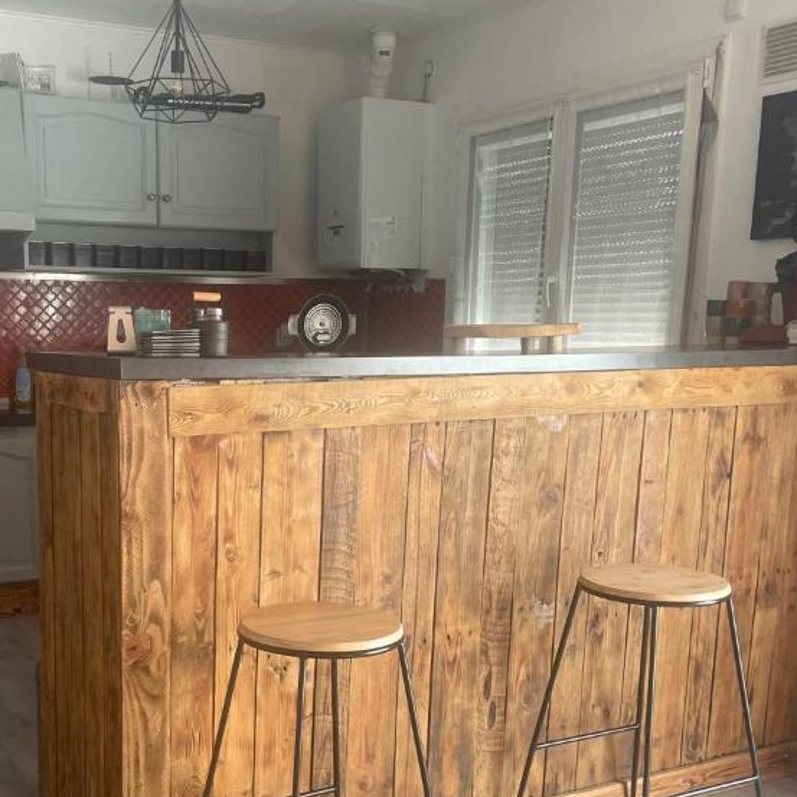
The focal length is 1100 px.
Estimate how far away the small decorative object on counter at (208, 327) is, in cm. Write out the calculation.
Edge pixels: (203, 289), (218, 357)
Physical size ≈ 15.2 cm
Size in the image = √((218 − 203)² + (357 − 289)²) = 70 px
Distance = focal length × physical size ÷ size in the image = 1100 × 15.2 ÷ 70 = 238.9 cm
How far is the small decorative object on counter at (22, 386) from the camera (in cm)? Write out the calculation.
Edge pixels: (25, 355), (25, 410)
Physical size ≈ 26.5 cm
Size in the image = 410 − 355 = 55 px
Distance = focal length × physical size ÷ size in the image = 1100 × 26.5 ÷ 55 = 530.0 cm
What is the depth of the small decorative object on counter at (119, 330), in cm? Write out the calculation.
Edge pixels: (121, 306), (121, 353)
Physical size ≈ 10.6 cm
Size in the image = 353 − 306 = 47 px
Distance = focal length × physical size ÷ size in the image = 1100 × 10.6 ÷ 47 = 248.1 cm
